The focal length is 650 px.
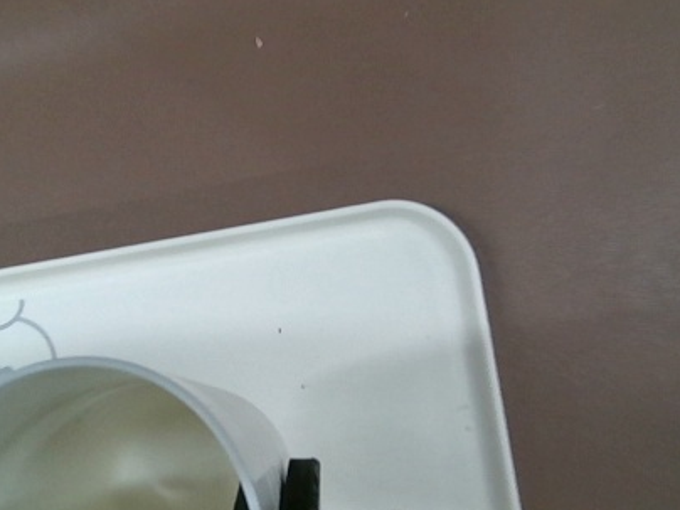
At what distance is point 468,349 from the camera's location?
0.855 feet

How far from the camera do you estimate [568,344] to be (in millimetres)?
260

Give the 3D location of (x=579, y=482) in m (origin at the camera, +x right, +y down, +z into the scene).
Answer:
(0.093, 0.088, 0.254)

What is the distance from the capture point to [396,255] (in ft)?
0.877

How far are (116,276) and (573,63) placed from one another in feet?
0.698

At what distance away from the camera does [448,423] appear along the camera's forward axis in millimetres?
259

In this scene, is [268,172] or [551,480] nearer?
[551,480]

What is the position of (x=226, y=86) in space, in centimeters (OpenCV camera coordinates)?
(-5.0, -7.4, 28.6)

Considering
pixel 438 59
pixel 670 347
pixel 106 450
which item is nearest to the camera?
pixel 106 450

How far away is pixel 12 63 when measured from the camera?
0.299 meters

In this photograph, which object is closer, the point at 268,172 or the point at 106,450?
the point at 106,450

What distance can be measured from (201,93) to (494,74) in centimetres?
12.6

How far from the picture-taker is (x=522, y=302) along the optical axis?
0.263 meters

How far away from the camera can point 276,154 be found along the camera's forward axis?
0.280 meters

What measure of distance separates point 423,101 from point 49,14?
0.179 metres

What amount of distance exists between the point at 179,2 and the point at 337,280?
0.145 metres

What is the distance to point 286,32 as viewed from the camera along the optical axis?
285 millimetres

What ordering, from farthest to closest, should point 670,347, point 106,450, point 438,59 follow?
point 438,59
point 670,347
point 106,450

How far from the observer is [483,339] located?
25.5cm

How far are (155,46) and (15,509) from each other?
0.206 metres

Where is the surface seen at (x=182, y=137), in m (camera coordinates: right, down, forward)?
(-0.070, -0.052, 0.286)

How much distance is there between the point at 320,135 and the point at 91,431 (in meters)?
0.154
